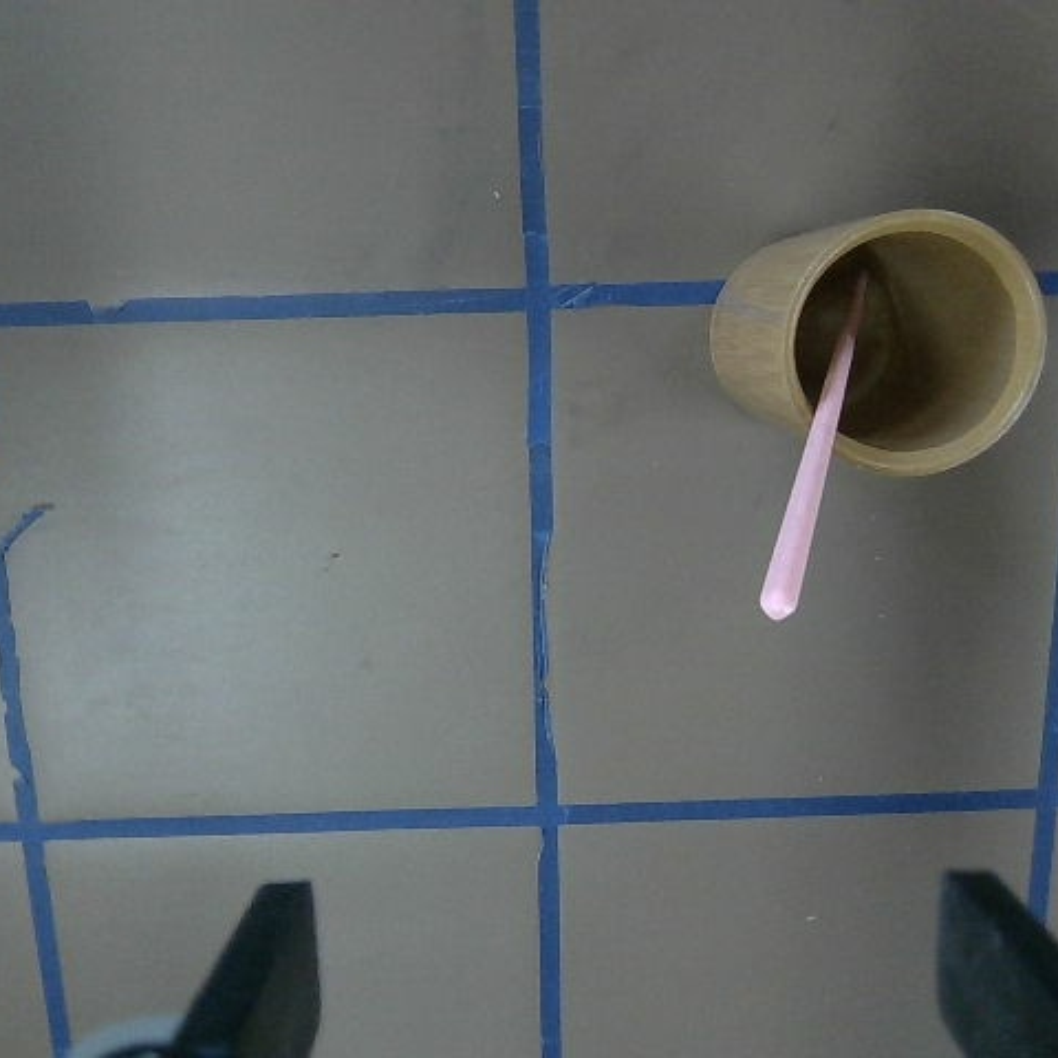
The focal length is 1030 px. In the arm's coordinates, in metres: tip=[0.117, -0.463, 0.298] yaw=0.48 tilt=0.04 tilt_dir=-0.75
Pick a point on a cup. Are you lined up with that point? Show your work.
Cup: pixel (948, 358)
Spot straight below the gripper: (564, 559)
Offset right in the image ≈ 0.140 m
Offset up in the image ≈ 0.085 m
Image right, in the arm's axes = (cos(yaw), sin(yaw)) = (cos(0.48), sin(0.48)) = (0.887, 0.462)
Image up, in the arm's axes = (-sin(yaw), cos(yaw)) = (-0.462, 0.887)
Move = offset right × image right + offset up × image up = 0.140 × (0.887, 0.462) + 0.085 × (-0.462, 0.887) = (0.085, 0.140) m
New position = tip + move = (0.117, -0.463) + (0.085, 0.140) = (0.202, -0.323) m
Distance to move = √(0.085² + 0.140²) = 0.164 m
Lined up (within 0.02 m)? 0.164 ≥ 0.02, so no
